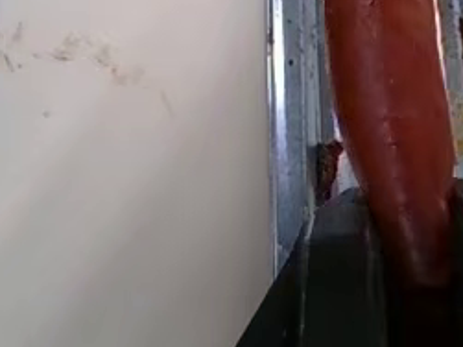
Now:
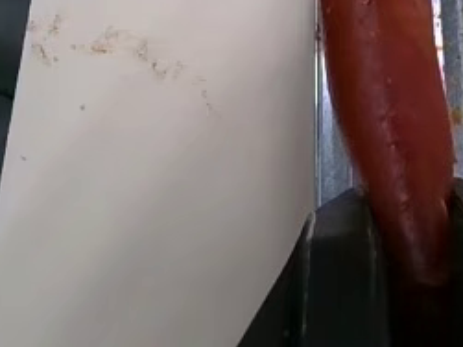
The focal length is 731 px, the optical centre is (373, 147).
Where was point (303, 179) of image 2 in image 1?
[261, 177]
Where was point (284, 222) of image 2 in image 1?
[244, 218]
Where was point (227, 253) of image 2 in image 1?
[190, 250]
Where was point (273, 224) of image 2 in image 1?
[234, 220]
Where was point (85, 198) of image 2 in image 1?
[52, 202]
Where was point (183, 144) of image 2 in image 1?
[145, 147]
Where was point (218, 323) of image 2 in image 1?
[183, 317]
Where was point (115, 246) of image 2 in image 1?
[81, 247]
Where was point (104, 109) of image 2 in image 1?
[68, 116]
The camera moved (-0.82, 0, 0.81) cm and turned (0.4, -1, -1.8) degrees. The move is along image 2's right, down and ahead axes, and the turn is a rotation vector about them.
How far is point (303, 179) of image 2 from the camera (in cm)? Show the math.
Same point in image 1: (261, 177)
Lens distortion: small
Corrected for the turn = (261, 177) rotated by (-0.4, 1, 1.8) degrees = (273, 179)
Disparity in x = 273 - 303 = -30 px
Pixels from centre = 273 - 373 = -100 px
Depth = (focal length × move right - pixels from centre × move ahead) / disparity = (731 × (-0.82) - (-100) × 0.81) / (-30) = (-599.42 - (-81)) / (-30) = -518.42 / (-30) = 17.3 cm
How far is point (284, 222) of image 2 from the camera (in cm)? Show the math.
Same point in image 1: (244, 218)
Lens distortion: small
Corrected for the turn = (244, 218) rotated by (-0.4, 1, 1.8) degrees = (255, 219)
Disparity in x = 255 - 284 = -29 px
Pixels from centre = 255 - 373 = -118 px
Depth = (focal length × move right - pixels from centre × move ahead) / disparity = (731 × (-0.82) - (-118) × 0.81) / (-29) = (-599.42 - (-95.58)) / (-29) = -503.84 / (-29) = 17.4 cm
